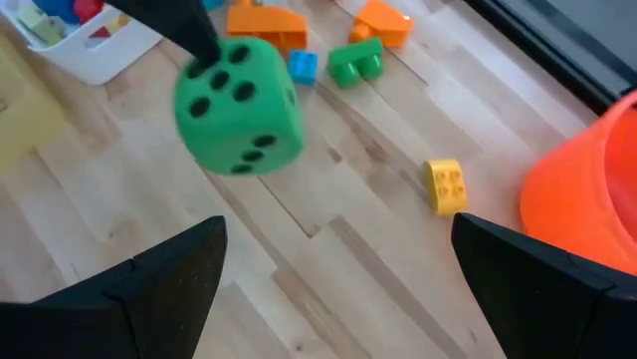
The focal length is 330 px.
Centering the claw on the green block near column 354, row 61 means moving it 33 mm right and 49 mm up.
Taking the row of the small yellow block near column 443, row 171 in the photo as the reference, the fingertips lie below it.
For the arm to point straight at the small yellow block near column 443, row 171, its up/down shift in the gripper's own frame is 61 mm down.
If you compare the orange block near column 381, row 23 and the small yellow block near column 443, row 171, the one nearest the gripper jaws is the small yellow block.
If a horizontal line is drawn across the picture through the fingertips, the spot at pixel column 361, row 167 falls above it.
